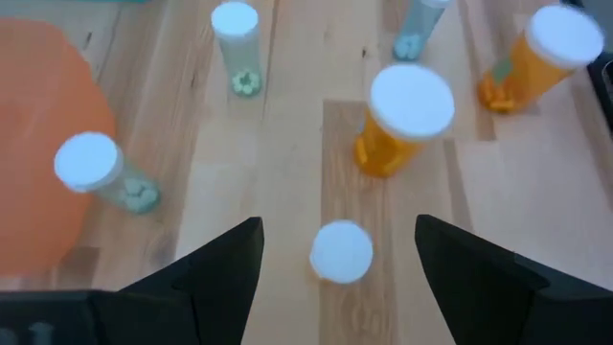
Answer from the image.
point <121, 17>–the wide orange bottle at <407, 115> distance	24.1 centimeters
point <303, 207> rearward offset from point <439, 281>	11.4 centimeters
viewer distance to the wide orange bottle at <407, 115>	15.5 centimeters
true distance point <439, 281> to point <80, 258>	19.6 centimeters
point <397, 106> range from camera	15.7 centimeters
depth of point <80, 258>	18.1 centimeters
point <121, 17> depth from viewpoint	24.7 centimeters
